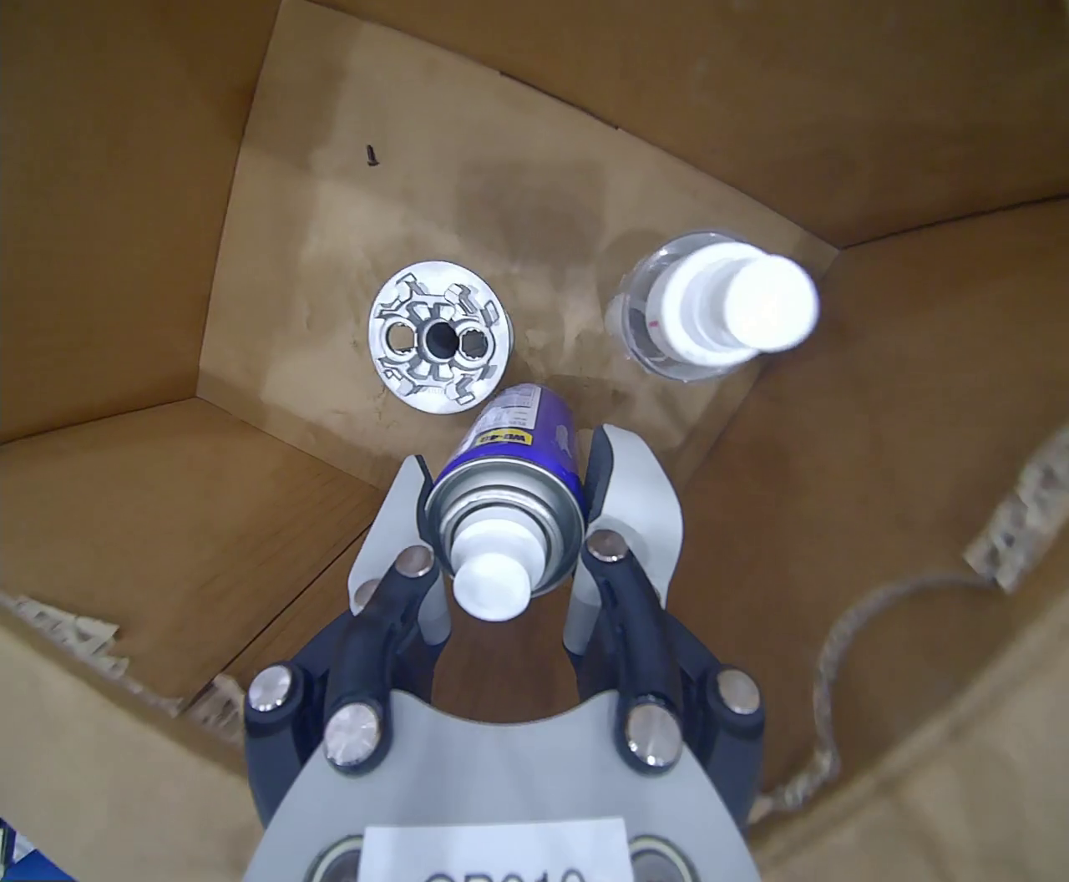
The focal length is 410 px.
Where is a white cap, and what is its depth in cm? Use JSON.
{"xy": [499, 546], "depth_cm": 8.7}
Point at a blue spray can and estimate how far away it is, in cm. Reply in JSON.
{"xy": [506, 513], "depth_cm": 9.2}
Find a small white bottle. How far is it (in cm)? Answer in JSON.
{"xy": [747, 311], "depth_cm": 6.5}
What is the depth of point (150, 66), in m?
0.145
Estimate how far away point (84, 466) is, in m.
0.169
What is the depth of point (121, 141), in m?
0.150
